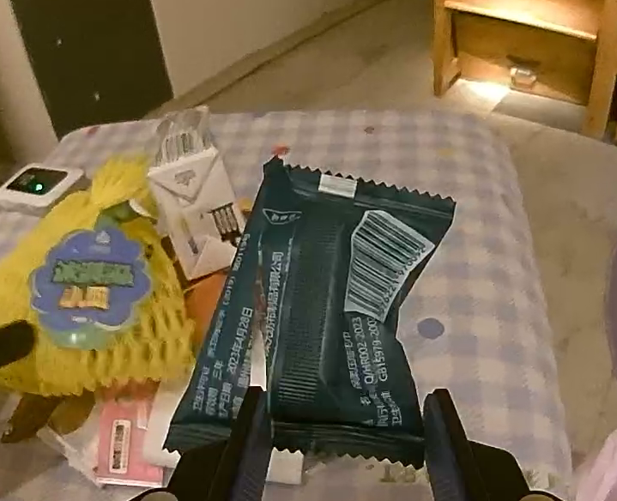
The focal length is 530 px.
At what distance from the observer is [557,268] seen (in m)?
0.874

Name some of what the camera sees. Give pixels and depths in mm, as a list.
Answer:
- green light (37,188): 433 mm
- table (477,223): 356 mm

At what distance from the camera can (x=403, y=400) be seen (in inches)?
4.36

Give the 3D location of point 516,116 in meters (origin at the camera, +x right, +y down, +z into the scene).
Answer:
(0.539, -0.359, 1.285)

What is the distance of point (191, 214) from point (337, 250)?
157mm

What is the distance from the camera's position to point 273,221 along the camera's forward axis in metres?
0.126

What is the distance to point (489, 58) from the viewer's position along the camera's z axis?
1373mm

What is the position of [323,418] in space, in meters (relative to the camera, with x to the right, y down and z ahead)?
(0.003, 0.035, 0.107)

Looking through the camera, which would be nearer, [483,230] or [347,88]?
[483,230]

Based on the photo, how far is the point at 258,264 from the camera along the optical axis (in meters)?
0.124

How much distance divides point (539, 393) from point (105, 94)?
124.8 centimetres

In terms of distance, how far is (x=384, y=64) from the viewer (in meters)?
1.606

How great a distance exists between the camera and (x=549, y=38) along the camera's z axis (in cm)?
122.1

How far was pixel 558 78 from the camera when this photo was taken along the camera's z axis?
1.278 meters

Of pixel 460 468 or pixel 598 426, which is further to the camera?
pixel 598 426

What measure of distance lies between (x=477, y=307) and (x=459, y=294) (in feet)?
0.046

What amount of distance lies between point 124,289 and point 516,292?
22.9cm

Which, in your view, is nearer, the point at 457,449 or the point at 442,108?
the point at 457,449
